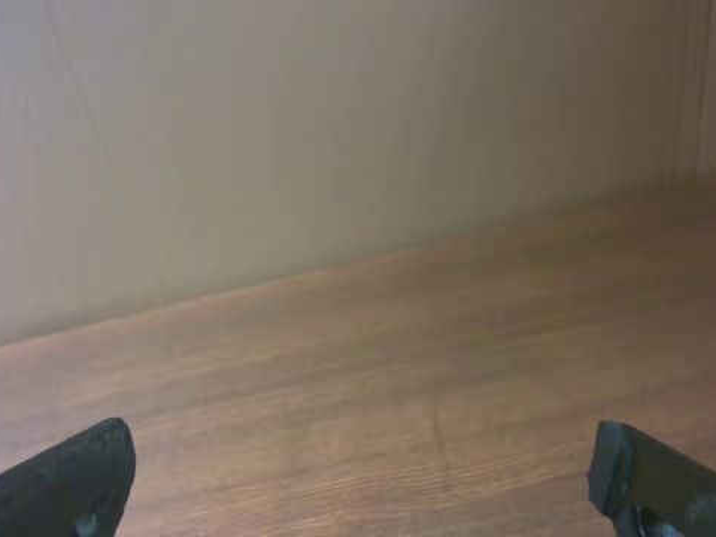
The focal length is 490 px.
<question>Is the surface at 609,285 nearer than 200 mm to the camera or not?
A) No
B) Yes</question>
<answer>A</answer>
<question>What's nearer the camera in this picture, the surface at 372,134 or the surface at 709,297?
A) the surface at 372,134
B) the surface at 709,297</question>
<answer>B</answer>
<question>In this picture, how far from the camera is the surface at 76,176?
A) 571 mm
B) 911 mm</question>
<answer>A</answer>
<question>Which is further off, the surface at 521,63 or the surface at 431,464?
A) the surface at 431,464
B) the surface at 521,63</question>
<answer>B</answer>
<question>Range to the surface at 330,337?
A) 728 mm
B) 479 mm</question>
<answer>B</answer>
